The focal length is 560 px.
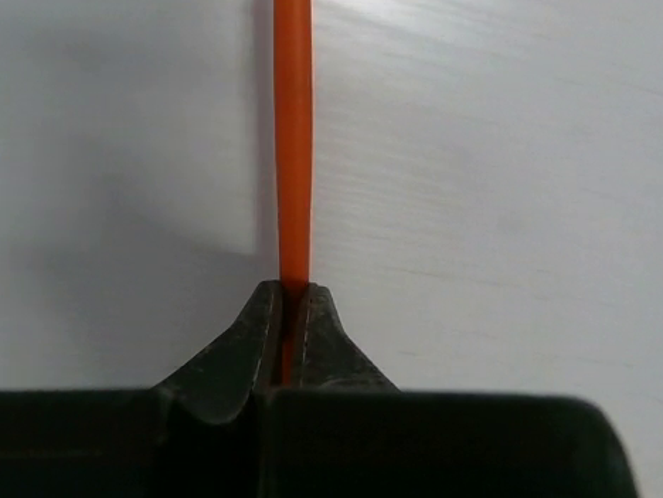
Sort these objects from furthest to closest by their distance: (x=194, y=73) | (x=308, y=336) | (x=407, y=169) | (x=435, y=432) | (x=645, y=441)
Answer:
(x=645, y=441)
(x=407, y=169)
(x=194, y=73)
(x=308, y=336)
(x=435, y=432)

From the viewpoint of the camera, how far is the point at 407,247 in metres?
0.167

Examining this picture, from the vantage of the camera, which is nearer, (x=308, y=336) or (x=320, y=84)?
(x=308, y=336)

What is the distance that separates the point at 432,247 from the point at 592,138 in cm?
5.8

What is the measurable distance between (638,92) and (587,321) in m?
0.079

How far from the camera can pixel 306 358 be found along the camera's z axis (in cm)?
9.3

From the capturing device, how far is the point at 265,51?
5.29 inches

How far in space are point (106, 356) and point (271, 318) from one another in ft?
0.228

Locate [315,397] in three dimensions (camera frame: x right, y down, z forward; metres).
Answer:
(-0.001, 0.009, 0.035)

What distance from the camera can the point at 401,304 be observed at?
175 millimetres

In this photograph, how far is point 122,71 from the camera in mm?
128

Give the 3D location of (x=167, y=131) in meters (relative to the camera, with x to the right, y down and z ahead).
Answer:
(-0.041, -0.029, 0.136)

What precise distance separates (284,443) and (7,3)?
126mm

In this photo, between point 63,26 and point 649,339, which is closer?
point 63,26

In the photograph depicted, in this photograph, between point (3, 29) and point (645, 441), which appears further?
point (645, 441)

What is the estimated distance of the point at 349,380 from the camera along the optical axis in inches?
3.30

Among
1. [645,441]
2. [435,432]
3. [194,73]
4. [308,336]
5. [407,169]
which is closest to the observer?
[435,432]

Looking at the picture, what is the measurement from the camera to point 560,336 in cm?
19.7

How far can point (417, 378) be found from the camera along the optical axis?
0.621 ft

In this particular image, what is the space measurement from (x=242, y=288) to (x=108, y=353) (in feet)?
0.140

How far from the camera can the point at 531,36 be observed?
0.149 meters

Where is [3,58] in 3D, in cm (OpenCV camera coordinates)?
(-7.4, -4.3, 12.1)

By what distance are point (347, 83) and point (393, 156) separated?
0.024m
